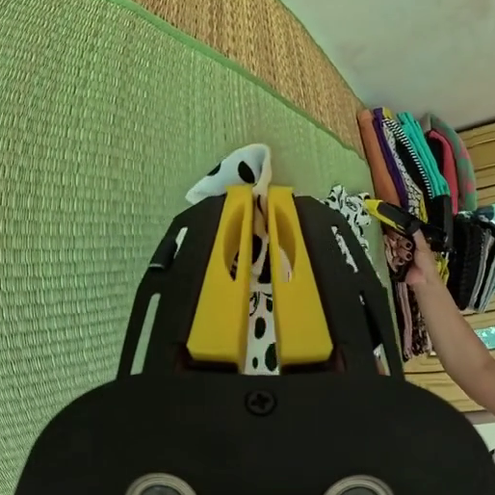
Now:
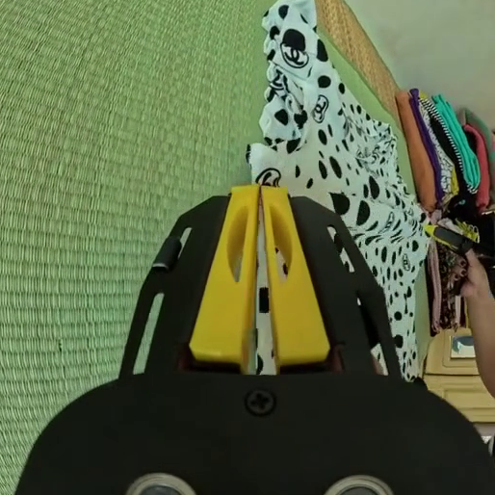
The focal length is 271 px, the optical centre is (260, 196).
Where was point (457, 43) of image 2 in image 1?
[426, 53]
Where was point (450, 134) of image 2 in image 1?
[418, 159]
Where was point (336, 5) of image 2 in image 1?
[284, 21]
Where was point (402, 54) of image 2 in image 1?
[363, 67]
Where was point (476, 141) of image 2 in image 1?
[442, 150]
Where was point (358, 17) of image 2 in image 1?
[312, 33]
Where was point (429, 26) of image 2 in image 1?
[395, 37]
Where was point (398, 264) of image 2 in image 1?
hidden
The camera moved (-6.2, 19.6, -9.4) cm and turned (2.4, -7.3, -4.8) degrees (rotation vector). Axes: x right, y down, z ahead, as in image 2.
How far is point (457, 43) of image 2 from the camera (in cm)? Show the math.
Same point in image 1: (426, 53)
Lens distortion: too large to triangulate
Depth ≈ 86.1 cm
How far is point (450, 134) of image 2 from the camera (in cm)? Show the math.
Same point in image 1: (418, 159)
Lens distortion: too large to triangulate
Depth ≈ 90.1 cm
